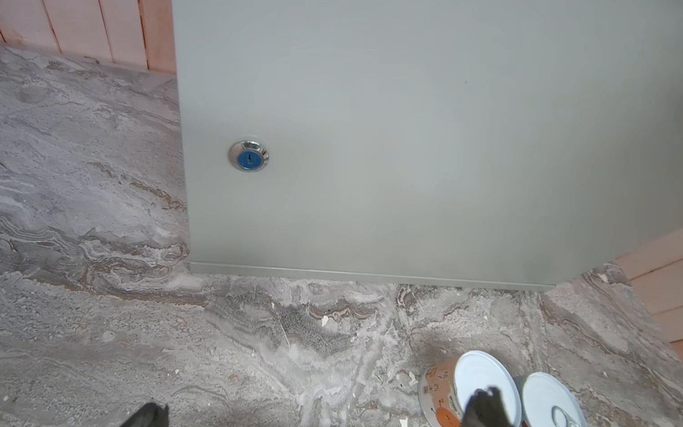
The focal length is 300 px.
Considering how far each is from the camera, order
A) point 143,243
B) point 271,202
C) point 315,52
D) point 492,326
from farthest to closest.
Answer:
point 492,326, point 143,243, point 271,202, point 315,52

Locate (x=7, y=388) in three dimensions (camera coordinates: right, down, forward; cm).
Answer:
(-27.0, 13.2, 20.6)

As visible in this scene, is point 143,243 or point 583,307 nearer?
point 143,243

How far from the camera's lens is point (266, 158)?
0.208 meters

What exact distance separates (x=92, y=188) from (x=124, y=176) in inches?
1.41

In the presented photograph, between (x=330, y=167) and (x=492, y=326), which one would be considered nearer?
(x=330, y=167)

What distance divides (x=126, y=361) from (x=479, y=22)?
1.142 ft

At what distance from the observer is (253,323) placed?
309 millimetres

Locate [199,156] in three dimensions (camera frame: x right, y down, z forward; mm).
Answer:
(-96, -35, 199)

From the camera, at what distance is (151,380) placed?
0.247m

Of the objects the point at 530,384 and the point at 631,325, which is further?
the point at 631,325

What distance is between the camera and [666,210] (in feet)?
1.137

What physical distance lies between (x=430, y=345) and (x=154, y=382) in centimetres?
30.7

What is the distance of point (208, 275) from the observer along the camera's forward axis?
0.320 m

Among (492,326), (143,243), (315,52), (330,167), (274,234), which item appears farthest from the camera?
(492,326)

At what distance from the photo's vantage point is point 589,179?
0.284m

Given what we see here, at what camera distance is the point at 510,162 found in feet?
0.826

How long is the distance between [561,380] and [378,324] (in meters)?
0.273

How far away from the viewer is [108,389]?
0.231 m

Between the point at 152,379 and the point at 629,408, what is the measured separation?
0.612 m

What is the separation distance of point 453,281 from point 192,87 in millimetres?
381

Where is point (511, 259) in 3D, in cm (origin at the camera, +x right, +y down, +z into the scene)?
(20.8, 5.6, 39.8)

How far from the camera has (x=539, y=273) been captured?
447 millimetres
